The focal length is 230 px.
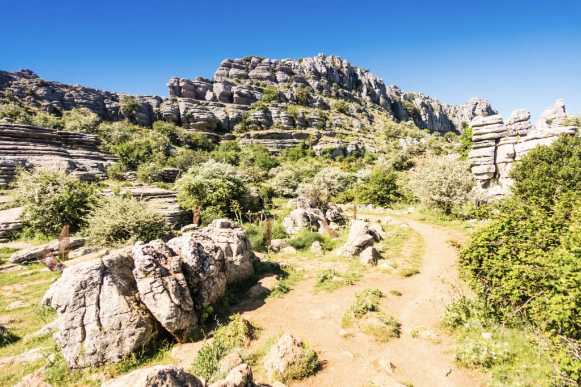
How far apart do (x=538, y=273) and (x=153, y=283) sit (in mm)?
8551

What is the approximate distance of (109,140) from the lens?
43031mm

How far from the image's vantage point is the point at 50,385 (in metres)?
3.86

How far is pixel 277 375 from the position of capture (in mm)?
4707

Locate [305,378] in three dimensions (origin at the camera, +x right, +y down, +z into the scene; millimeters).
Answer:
(311, 3838, 4773)

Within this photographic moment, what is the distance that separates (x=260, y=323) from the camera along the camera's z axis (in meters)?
6.77

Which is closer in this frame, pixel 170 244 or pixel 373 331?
pixel 373 331

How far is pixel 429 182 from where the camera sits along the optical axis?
20.6 meters

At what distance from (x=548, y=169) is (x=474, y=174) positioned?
31.2ft

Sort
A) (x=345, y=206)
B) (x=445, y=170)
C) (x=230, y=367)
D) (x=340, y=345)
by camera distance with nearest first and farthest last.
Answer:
(x=230, y=367), (x=340, y=345), (x=445, y=170), (x=345, y=206)

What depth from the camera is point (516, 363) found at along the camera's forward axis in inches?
177

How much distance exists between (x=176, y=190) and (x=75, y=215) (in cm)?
743

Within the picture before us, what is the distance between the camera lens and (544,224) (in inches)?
217

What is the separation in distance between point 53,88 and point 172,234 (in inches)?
3269

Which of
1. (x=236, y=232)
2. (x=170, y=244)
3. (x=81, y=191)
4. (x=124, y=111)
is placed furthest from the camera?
(x=124, y=111)

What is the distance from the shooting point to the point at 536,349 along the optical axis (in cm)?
461

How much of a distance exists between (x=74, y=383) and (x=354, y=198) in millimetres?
29050

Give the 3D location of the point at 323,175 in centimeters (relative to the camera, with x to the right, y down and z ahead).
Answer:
(442, -238, 3123)

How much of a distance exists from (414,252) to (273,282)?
26.3 ft

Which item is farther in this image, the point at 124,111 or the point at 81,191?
the point at 124,111

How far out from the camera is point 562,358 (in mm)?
3494

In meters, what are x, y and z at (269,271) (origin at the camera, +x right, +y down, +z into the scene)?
(-0.94, 3.55, 10.46)

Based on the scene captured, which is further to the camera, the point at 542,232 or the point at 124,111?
the point at 124,111
